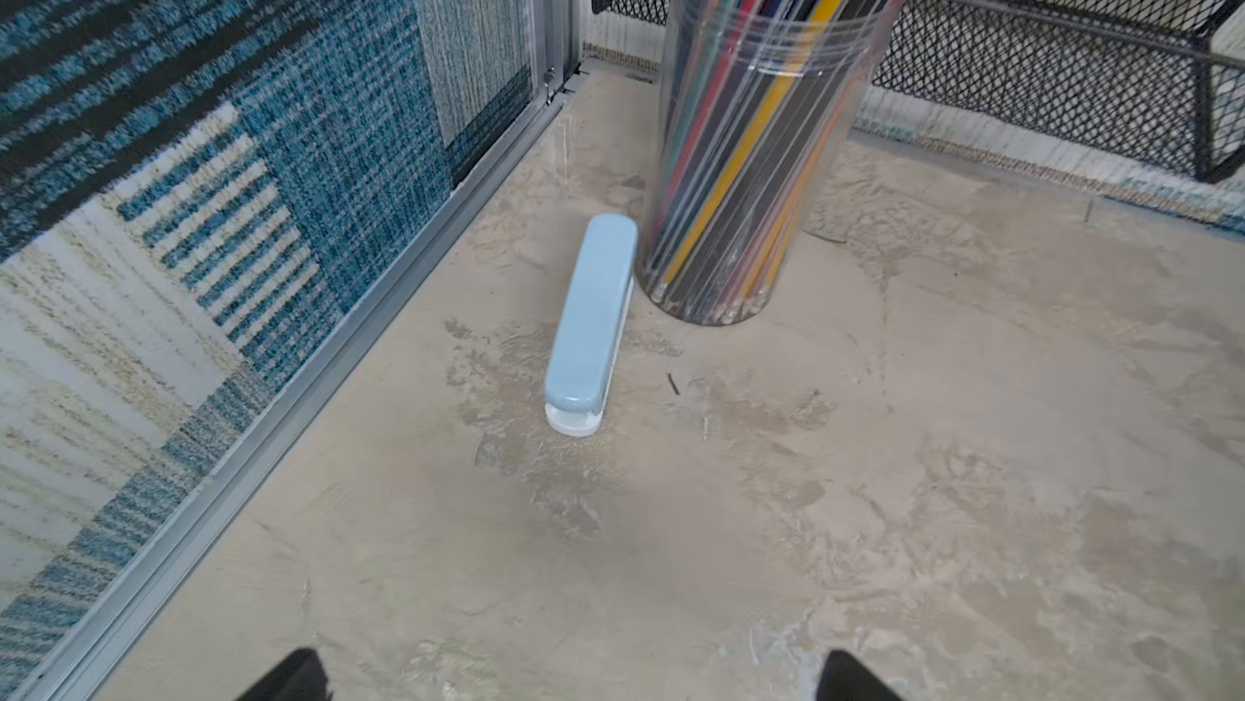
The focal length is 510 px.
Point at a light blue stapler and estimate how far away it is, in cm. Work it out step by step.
Location: (591, 320)
Opposite edges: (565, 435), (616, 214)
Apparent span = √((616 − 565)² + (435 − 214)²) = 227 px
Physical span ≈ 11.9 cm
Distance = focal length × physical span / apparent span = 510 × 11.9 / 227 = 26.7 cm
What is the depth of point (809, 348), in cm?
28.9
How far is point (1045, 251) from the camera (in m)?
0.325
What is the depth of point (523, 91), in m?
0.423
